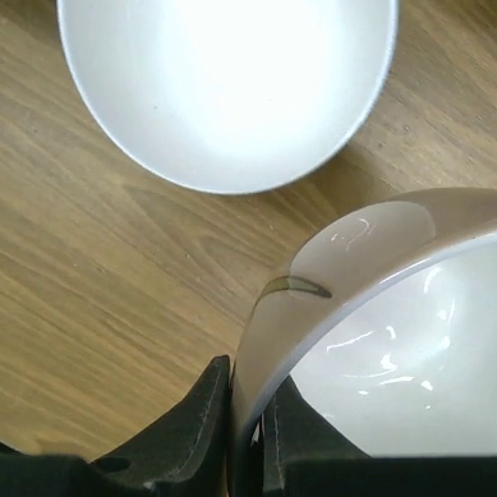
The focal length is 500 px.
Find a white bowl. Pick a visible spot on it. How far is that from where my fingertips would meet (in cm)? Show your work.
Where the fingertips would meet: pixel (248, 369), depth ≈ 14.9 cm
White bowl: pixel (230, 92), depth ≈ 21.7 cm
Ahead = object depth - fingertip depth = 21.7 - 14.9 = 6.8 cm
Right of the fingertips ≈ -1.1 cm
Down from the fingertips ≈ -11.1 cm
Distance = √(ahead² + right² + down²) = √(6.8² + (-1.1)² + (-11.1)²) = 13.1 cm
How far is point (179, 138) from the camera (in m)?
0.203
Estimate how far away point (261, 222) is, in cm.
26.3
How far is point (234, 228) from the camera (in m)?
0.264
